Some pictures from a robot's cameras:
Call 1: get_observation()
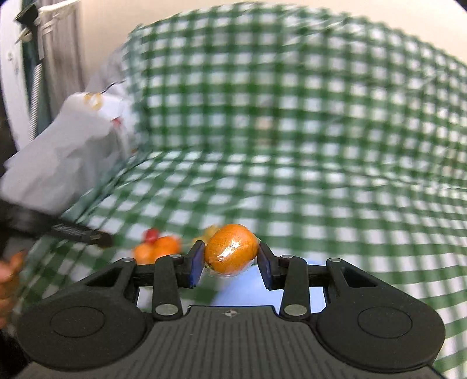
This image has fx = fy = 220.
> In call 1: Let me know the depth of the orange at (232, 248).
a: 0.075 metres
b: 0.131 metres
b: 0.131 metres
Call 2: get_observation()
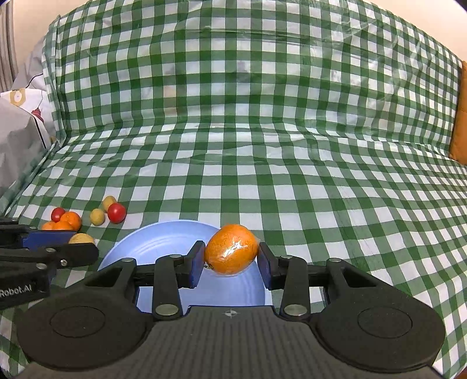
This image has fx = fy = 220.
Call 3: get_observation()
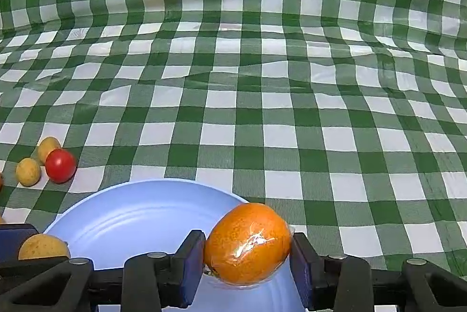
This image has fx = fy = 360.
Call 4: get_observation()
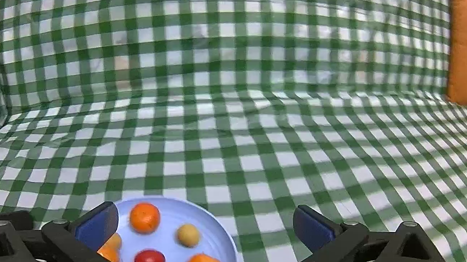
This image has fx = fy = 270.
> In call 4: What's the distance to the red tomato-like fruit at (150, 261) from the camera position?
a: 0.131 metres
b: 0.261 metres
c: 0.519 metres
b: 0.261 metres
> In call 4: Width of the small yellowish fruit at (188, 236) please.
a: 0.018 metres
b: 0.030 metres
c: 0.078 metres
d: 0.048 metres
b: 0.030 metres
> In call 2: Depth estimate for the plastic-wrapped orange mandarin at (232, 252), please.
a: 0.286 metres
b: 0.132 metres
b: 0.132 metres
